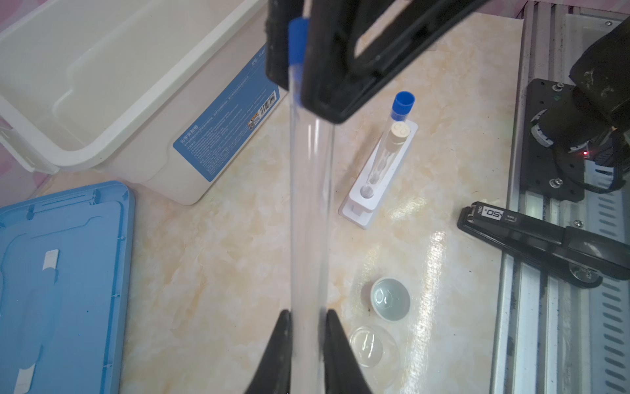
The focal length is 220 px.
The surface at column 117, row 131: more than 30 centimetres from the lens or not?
no
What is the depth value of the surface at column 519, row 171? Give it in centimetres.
32.2 centimetres
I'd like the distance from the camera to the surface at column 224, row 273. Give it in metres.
0.305 metres
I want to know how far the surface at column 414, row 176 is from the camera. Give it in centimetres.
33.4 centimetres
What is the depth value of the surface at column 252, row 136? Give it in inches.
15.1 inches
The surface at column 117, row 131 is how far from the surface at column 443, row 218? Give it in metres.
0.380 metres
